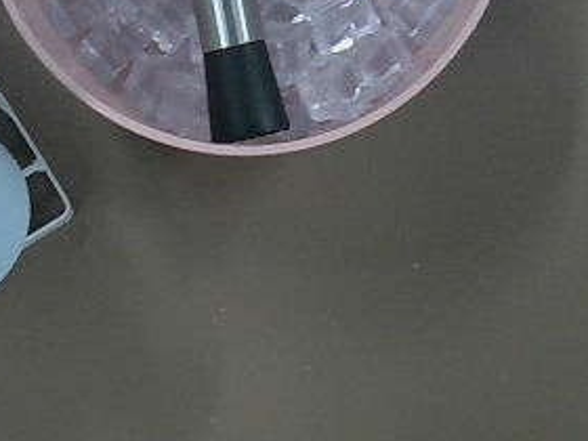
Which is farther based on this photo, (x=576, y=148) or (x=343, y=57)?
(x=576, y=148)

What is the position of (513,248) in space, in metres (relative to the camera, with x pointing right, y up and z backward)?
(0.095, -0.013, -0.434)

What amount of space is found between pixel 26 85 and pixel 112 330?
0.112 metres

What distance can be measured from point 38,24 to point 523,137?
0.211 m

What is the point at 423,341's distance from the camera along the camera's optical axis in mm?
428

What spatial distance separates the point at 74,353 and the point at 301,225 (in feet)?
0.371

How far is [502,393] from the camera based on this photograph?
0.430m

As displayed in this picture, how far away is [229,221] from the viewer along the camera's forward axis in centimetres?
42.4

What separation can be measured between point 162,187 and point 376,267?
0.099m

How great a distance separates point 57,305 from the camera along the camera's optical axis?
0.415 metres

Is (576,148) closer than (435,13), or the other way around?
(435,13)

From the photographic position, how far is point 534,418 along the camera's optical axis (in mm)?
430

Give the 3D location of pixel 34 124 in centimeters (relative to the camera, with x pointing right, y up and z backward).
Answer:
(-11.2, 4.1, -41.9)

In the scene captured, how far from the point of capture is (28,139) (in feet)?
1.344

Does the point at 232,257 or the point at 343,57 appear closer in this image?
the point at 343,57

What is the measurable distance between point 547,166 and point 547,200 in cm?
1.4

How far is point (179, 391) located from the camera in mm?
418

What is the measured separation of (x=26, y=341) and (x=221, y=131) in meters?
0.153

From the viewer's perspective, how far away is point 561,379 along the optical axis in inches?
17.01

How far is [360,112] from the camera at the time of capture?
35.6cm

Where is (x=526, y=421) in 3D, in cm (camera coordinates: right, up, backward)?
(10.1, -8.8, -43.0)
